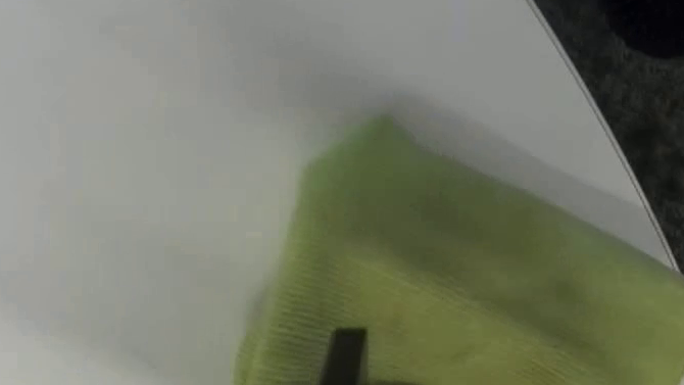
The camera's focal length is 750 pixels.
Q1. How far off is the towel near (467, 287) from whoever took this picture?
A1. Estimated at 21 centimeters.

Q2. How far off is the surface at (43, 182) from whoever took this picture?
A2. Estimated at 22 centimeters.

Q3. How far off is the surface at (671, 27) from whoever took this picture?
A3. Estimated at 98 centimeters.

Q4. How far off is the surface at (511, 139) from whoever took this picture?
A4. Estimated at 24 centimeters.

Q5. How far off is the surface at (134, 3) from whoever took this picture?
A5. Estimated at 22 centimeters.

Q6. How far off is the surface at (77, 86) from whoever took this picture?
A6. Estimated at 22 centimeters.

